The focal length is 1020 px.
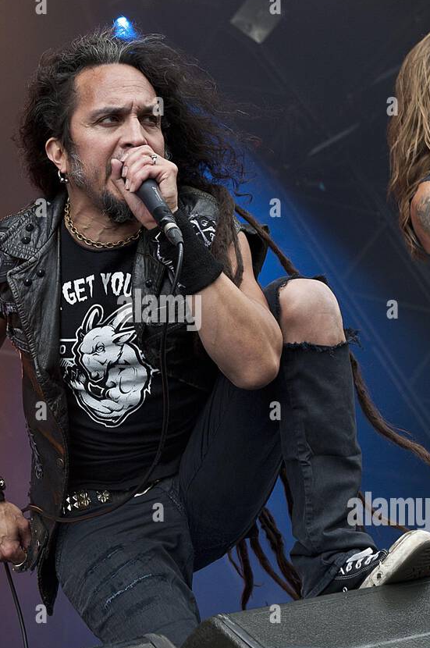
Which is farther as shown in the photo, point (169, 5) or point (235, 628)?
point (169, 5)

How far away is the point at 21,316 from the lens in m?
2.20

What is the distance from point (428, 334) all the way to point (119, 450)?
2739mm

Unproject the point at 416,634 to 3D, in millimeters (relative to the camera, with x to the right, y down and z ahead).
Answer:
(241, 372, 1230)

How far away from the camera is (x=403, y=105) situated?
2.80 meters

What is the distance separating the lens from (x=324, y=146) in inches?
180

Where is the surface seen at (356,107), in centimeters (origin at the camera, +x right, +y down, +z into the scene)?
(62, -95, 453)

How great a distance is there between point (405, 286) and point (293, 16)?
1.29m

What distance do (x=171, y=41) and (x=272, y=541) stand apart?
260 centimetres

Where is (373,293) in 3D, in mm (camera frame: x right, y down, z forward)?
(713, -135, 4655)

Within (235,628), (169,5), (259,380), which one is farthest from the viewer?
(169,5)

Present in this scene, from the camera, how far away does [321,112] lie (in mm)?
4546

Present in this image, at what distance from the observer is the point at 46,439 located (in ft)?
7.36

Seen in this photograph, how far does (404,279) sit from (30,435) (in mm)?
2681

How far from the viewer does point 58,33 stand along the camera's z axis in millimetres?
4401

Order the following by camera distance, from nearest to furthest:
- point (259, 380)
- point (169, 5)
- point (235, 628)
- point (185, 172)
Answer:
point (235, 628) → point (259, 380) → point (185, 172) → point (169, 5)

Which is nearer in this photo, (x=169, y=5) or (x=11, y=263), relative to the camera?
(x=11, y=263)

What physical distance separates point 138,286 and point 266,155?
257 cm

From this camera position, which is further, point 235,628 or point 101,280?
point 101,280

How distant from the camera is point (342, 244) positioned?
464 centimetres

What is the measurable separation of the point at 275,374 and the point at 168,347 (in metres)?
0.30

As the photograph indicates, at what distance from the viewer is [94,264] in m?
2.23

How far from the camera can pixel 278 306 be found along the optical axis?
202 centimetres
